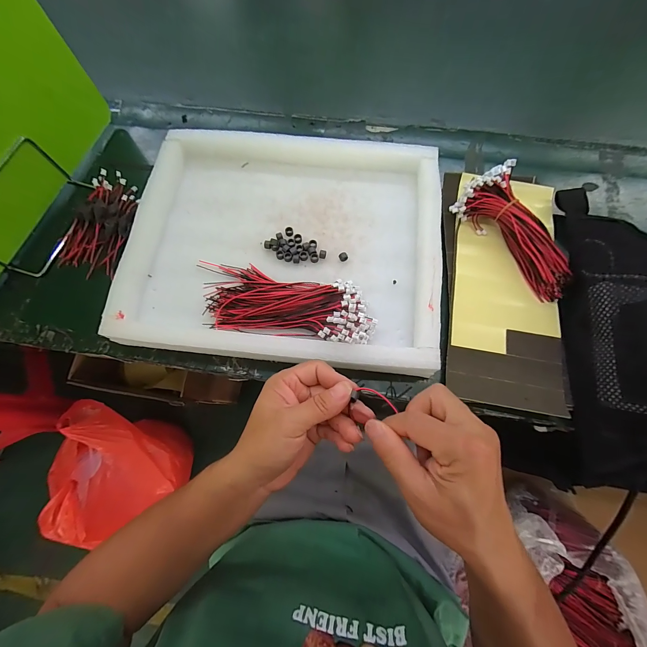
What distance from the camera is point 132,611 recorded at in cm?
25.1

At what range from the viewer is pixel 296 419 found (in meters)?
0.229

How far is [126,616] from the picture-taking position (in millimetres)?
249

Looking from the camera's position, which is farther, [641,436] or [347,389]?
[641,436]

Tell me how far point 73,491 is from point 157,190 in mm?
714

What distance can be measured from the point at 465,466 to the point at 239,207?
0.370 m

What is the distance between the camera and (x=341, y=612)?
0.900 ft

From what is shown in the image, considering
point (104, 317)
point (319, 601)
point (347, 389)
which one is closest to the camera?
point (347, 389)

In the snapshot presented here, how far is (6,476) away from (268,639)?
1.218 m

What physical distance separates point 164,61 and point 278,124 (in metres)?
0.290

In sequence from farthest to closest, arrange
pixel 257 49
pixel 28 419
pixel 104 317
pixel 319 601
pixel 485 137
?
pixel 28 419 → pixel 257 49 → pixel 485 137 → pixel 104 317 → pixel 319 601

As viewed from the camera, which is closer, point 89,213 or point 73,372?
point 89,213

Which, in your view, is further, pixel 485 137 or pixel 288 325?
pixel 485 137

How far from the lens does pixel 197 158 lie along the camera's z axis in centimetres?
40.7

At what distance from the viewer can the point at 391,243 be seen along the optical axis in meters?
0.373

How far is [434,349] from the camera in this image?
0.307 meters

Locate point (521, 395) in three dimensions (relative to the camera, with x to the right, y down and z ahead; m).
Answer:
(0.211, 0.076, 0.326)

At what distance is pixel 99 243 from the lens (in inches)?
15.37

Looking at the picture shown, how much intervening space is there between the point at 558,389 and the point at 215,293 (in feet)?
1.267

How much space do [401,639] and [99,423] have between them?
817 mm

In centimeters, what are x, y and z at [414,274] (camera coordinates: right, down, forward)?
(10.6, -5.7, 35.6)

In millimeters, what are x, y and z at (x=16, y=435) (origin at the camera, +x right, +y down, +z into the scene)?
(-909, 331, 904)

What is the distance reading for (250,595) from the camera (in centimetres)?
26.9
